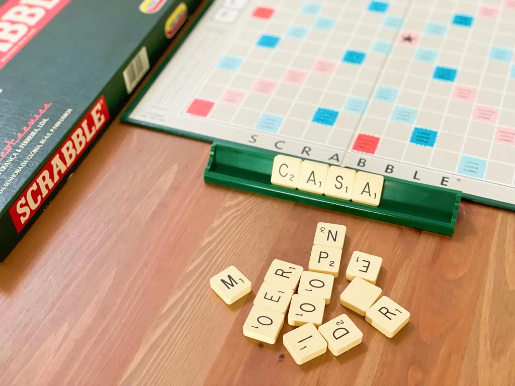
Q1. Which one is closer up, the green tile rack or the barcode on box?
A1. green tile rack

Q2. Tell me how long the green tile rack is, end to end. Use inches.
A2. 6.2

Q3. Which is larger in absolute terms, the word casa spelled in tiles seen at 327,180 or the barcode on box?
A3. word casa spelled in tiles

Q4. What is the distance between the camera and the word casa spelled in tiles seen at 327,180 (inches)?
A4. 21.3

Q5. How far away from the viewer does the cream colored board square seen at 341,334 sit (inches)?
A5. 18.7

